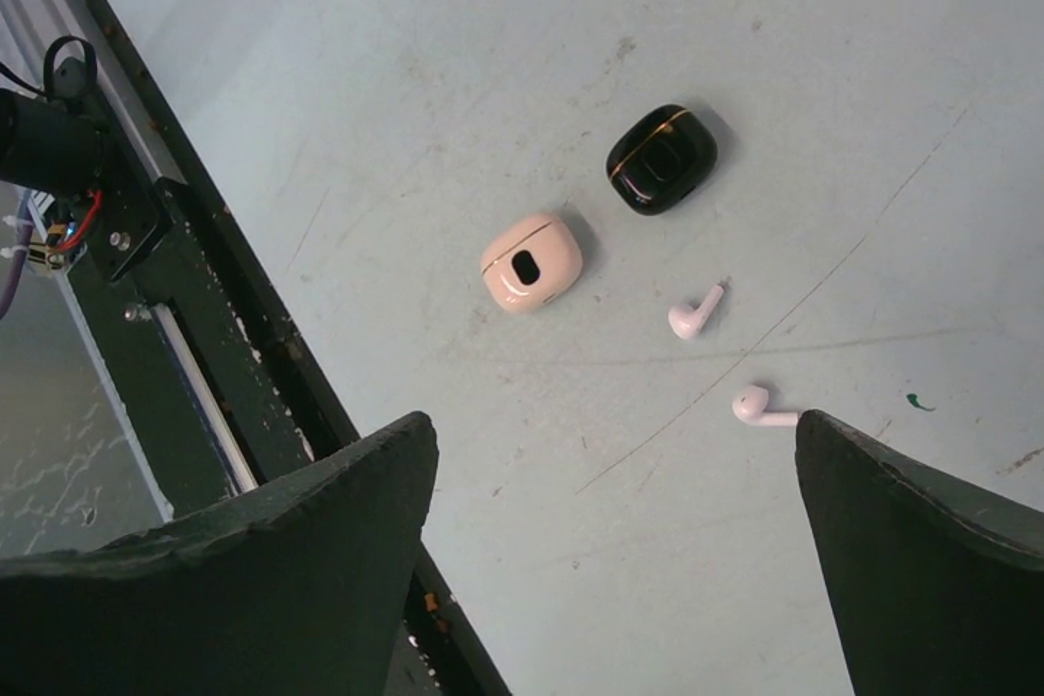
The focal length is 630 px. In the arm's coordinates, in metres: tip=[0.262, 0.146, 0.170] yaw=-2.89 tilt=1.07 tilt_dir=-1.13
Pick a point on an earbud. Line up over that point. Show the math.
Earbud: at (753, 398)
Spot straight below the gripper: (731, 432)
Gap right in the image ≈ 0.012 m
Gap up in the image ≈ 0.015 m
Image right, in the arm's axes = (cos(yaw), sin(yaw)) = (cos(-2.89), sin(-2.89)) = (-0.969, -0.249)
Image up, in the arm's axes = (-sin(yaw), cos(yaw)) = (0.249, -0.969)
Move = gap right * image right + gap up * image up = 0.012 * (-0.969, -0.249) + 0.015 * (0.249, -0.969) = (-0.008, -0.018) m
Goal = tip + move = (0.262, 0.146) + (-0.008, -0.018) = (0.254, 0.128) m
Length of the move = sqrt((-0.008)^2 + (-0.018)^2) = 0.01970 m
Lined up to begin with (within 0.02 m)? 0.01970 < 0.02, so yes
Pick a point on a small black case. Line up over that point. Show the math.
Small black case: at (663, 158)
Spot straight below the gripper: (731, 432)
Gap right in the image ≈ -0.023 m
Gap up in the image ≈ 0.132 m
Image right, in the arm's axes = (cos(yaw), sin(yaw)) = (cos(-2.89), sin(-2.89)) = (-0.969, -0.249)
Image up, in the arm's axes = (-sin(yaw), cos(yaw)) = (0.249, -0.969)
Move = gap right * image right + gap up * image up = -0.023 * (-0.969, -0.249) + 0.132 * (0.249, -0.969) = (0.055, -0.122) m
Goal = tip + move = (0.262, 0.146) + (0.055, -0.122) = (0.317, 0.024) m
Length of the move = sqrt(0.055^2 + (-0.122)^2) = 0.134 m
Lined up to begin with (within 0.02 m)? 0.134 >= 0.02, so no
